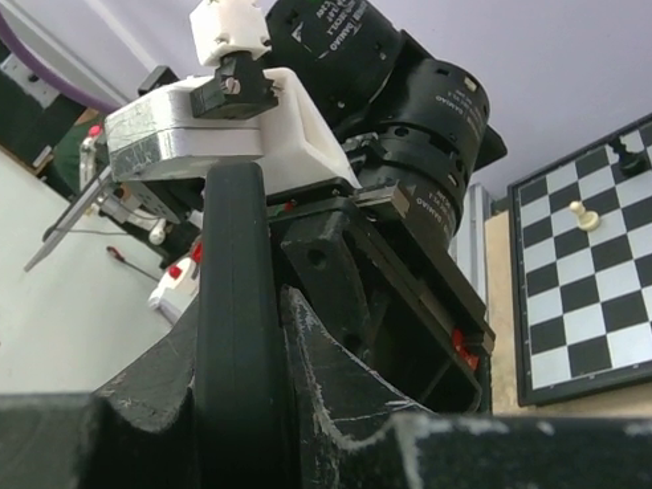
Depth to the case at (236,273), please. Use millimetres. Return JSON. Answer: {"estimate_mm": 95}
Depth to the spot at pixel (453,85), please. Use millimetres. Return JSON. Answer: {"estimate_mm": 268}
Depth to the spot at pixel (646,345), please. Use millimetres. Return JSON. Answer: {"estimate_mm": 503}
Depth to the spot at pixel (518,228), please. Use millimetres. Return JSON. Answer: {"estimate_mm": 702}
